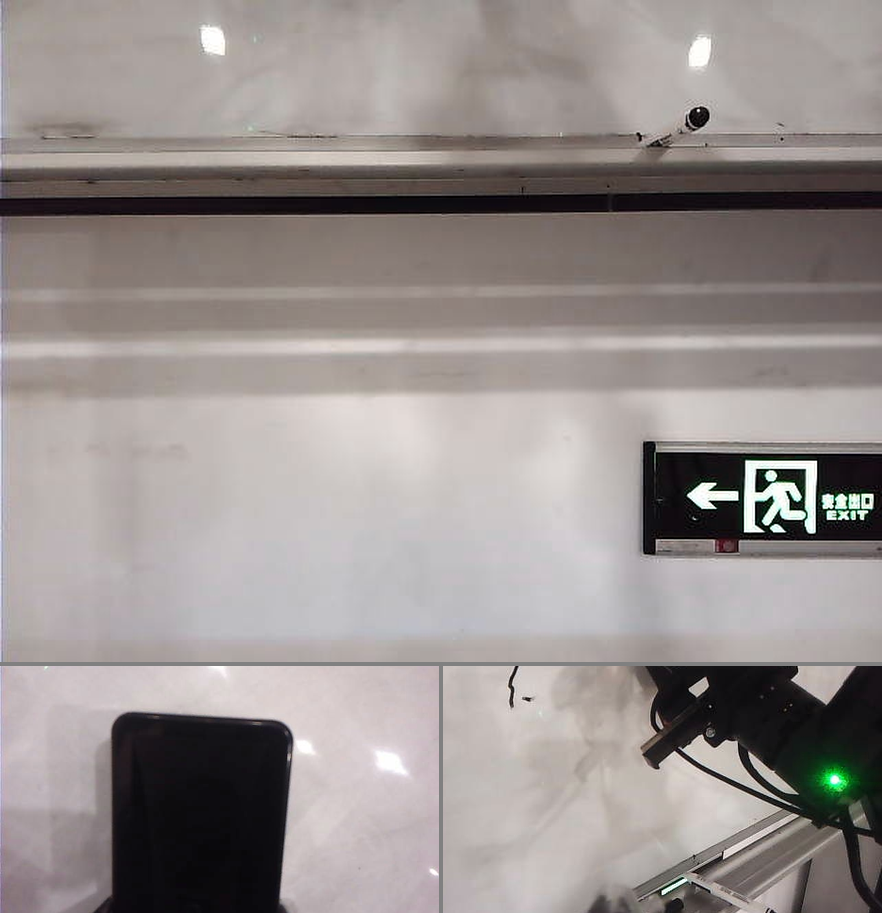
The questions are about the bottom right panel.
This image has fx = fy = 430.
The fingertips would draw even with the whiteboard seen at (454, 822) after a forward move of 19.2cm.
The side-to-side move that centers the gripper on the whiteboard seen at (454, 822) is 14.3cm to the left.
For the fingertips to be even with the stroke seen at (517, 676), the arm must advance 24.0cm.
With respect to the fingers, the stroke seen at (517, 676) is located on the left.
